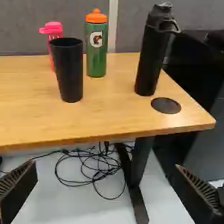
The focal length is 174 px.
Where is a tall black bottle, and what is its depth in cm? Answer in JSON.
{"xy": [153, 51], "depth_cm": 49.0}
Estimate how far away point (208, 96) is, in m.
0.732
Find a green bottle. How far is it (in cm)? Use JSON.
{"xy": [96, 56], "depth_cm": 62.7}
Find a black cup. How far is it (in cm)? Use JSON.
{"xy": [68, 70], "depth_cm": 46.9}
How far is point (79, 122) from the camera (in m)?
0.472
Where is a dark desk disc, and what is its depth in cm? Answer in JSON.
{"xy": [165, 105], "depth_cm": 55.0}
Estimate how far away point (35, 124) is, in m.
0.461
